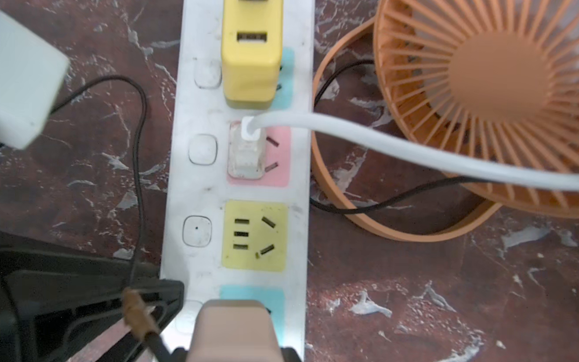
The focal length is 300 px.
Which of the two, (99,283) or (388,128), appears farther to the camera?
(388,128)

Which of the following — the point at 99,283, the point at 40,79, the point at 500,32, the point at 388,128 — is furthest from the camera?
the point at 388,128

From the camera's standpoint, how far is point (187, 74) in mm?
165

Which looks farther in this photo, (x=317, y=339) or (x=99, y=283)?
(x=317, y=339)

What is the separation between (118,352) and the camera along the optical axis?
0.372ft

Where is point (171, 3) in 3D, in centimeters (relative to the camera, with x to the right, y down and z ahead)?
(-8.4, -11.7, 20.2)

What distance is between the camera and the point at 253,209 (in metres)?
0.161

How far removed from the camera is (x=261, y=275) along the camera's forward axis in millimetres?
156

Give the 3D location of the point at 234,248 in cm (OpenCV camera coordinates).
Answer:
(-3.1, 3.4, 15.5)

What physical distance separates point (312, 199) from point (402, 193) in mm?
62

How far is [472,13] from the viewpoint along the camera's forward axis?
137 mm

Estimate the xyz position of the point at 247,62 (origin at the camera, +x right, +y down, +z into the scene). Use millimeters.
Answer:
(-19, -47, 126)

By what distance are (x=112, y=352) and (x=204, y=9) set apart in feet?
0.577

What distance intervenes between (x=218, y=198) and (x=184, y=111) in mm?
50

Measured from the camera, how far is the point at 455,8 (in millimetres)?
143

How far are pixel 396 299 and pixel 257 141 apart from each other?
13.0cm

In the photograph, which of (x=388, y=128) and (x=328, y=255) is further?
(x=388, y=128)

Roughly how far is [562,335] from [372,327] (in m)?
0.122

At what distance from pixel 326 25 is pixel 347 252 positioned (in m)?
0.148

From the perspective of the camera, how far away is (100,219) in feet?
0.554

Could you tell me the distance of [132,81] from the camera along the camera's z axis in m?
0.186

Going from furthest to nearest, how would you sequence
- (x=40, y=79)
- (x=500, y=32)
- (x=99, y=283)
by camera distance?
(x=500, y=32), (x=99, y=283), (x=40, y=79)

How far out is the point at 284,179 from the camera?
0.167 metres
